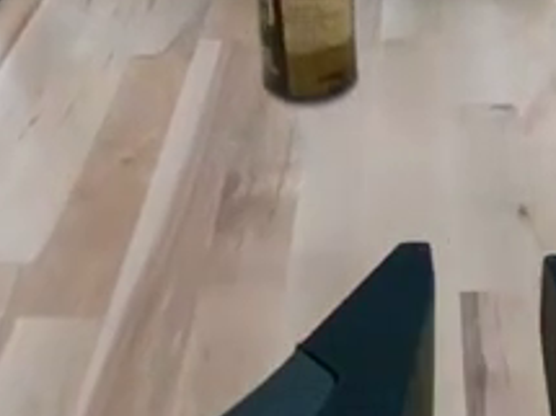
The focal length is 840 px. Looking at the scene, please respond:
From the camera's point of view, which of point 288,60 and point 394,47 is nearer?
point 288,60

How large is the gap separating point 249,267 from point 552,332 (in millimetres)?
366

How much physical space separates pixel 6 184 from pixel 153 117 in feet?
0.317

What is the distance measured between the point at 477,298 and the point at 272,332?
0.104 m

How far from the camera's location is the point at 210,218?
48.7 cm

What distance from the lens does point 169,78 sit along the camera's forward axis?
58.7 cm

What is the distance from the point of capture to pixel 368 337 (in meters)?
0.079

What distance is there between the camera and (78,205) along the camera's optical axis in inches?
19.87

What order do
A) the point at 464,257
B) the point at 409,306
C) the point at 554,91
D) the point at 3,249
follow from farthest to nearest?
the point at 554,91 → the point at 3,249 → the point at 464,257 → the point at 409,306

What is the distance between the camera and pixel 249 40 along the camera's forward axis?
2.010 feet

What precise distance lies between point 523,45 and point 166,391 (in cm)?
34.6

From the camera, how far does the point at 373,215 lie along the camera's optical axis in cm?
47.5

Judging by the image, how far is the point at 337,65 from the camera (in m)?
0.407

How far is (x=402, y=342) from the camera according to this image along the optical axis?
3.05 inches

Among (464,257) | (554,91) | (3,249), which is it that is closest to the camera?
(464,257)

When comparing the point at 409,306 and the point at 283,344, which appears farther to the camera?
the point at 283,344

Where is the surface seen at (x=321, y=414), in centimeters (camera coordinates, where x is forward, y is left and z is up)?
(6.5, -0.4, -1.6)

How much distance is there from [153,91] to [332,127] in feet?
0.418

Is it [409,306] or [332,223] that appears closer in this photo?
[409,306]

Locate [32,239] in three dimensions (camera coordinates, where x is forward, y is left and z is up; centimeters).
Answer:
(49.0, 13.2, -1.6)

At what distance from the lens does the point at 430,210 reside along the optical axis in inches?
18.62

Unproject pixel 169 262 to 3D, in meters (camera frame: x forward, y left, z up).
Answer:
(0.466, 0.056, -0.028)

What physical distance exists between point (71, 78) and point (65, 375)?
9.66 inches
